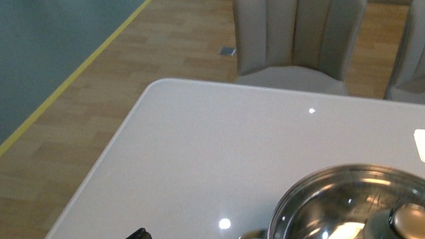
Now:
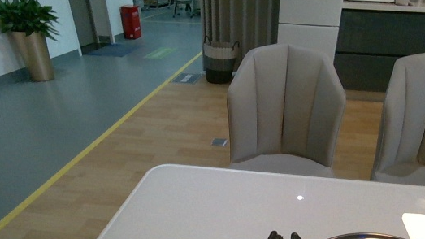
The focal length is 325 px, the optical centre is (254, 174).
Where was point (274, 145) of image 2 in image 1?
[284, 56]
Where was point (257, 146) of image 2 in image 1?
[265, 58]
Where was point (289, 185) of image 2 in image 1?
[295, 105]
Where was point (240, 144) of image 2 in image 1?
[248, 55]
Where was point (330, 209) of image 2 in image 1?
[335, 131]
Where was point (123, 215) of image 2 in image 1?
[124, 135]
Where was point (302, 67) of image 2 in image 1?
out of view
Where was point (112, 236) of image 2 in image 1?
[115, 155]
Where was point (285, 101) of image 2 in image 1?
[298, 5]
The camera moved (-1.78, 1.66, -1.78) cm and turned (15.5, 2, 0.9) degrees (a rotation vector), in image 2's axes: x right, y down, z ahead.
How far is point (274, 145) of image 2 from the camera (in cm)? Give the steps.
In image 1: (284, 56)
Lens distortion: small
Without the rotation = (284, 56) rotated by (-15.5, -2, -0.9) degrees = (270, 149)
Disparity in x = 270 − 274 = -4 px, too small to triangulate
Estimated depth ≈ 150.1 cm
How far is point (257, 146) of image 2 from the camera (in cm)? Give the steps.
In image 1: (265, 58)
Lens distortion: small
Without the rotation = (265, 58) rotated by (-15.5, -2, -0.9) degrees = (252, 150)
Disparity in x = 252 − 257 = -5 px, too small to triangulate
Estimated depth ≈ 148.8 cm
